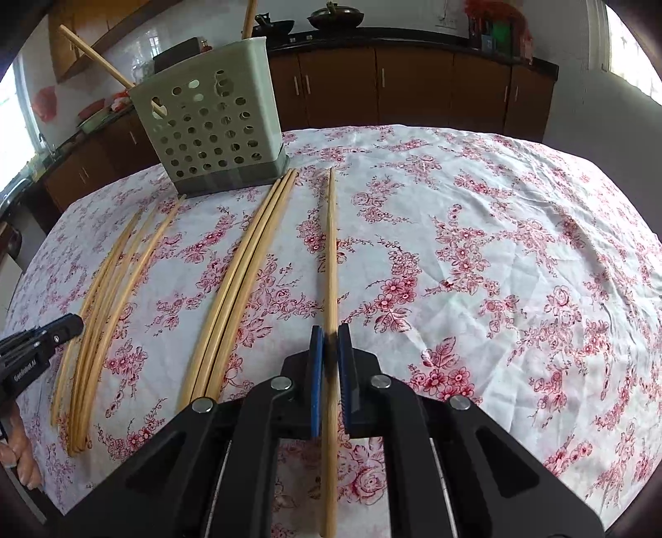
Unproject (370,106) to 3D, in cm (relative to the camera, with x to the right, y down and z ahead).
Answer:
(20.5, -83.6, 111.1)

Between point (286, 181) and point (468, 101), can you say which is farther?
point (468, 101)

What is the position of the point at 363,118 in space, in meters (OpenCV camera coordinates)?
(0.175, -0.789, 1.169)

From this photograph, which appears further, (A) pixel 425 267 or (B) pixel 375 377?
(A) pixel 425 267

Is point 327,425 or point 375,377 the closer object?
point 375,377

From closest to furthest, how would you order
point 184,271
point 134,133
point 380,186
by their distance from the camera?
point 184,271 → point 380,186 → point 134,133

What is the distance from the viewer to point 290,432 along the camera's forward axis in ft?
0.206

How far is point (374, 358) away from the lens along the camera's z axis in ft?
0.312

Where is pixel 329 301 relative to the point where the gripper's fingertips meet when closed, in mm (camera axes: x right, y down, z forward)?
(-2, -19, 9)

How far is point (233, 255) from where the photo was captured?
0.174 metres

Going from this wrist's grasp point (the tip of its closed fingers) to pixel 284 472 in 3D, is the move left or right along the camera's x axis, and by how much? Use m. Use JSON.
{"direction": "left", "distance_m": 0.022}

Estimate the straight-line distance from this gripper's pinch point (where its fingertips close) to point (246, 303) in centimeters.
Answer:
5.6

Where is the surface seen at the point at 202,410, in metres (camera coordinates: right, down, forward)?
(-0.038, 0.042, 0.061)

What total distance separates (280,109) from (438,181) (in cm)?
123.2

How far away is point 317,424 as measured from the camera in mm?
64

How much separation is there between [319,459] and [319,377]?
0.156 ft

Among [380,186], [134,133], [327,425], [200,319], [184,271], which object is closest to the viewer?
[327,425]

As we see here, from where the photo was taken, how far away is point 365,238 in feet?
0.563

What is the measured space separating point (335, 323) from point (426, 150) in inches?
9.25

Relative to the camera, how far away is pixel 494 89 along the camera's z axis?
911 mm

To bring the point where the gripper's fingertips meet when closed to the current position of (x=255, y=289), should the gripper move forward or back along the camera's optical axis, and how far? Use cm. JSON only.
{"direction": "forward", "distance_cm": 2.4}

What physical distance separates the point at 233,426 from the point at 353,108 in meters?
1.382

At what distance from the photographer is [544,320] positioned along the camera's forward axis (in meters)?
0.112

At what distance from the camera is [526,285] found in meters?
0.131

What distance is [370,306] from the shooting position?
5.44 inches

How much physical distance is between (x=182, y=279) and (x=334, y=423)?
0.141 meters

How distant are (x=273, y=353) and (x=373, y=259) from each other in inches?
3.24
